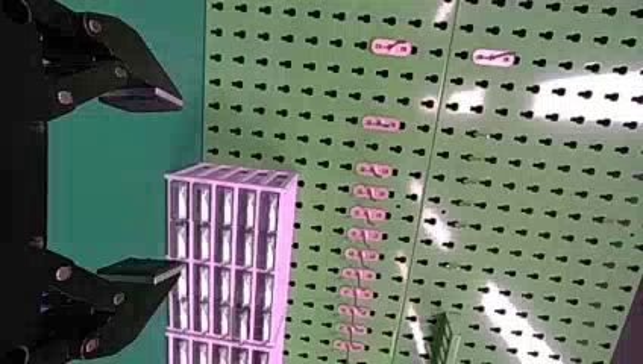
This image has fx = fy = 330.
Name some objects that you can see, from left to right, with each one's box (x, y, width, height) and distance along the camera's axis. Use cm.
- pink drawer organizer: [165, 164, 132, 200]; 59.0 cm
- pink pegboard hook: [334, 340, 31, 12]; 81.5 cm
- pink pegboard hook: [337, 323, 32, 12]; 80.1 cm
- pink pegboard hook: [338, 305, 34, 13]; 79.0 cm
- pink pegboard hook: [340, 287, 35, 13]; 77.9 cm
- pink pegboard hook: [341, 267, 35, 15]; 76.5 cm
- pink pegboard hook: [344, 247, 35, 15]; 76.2 cm
- pink pegboard hook: [347, 228, 37, 15]; 74.5 cm
- pink pegboard hook: [350, 206, 38, 17]; 73.1 cm
- pink pegboard hook: [353, 184, 37, 18]; 72.2 cm
- pink pegboard hook: [356, 162, 38, 17]; 71.3 cm
- pink pegboard hook: [362, 115, 40, 17]; 68.8 cm
- pink pegboard hook: [370, 38, 42, 20]; 65.2 cm
- pink pegboard hook: [473, 49, 46, 18]; 64.6 cm

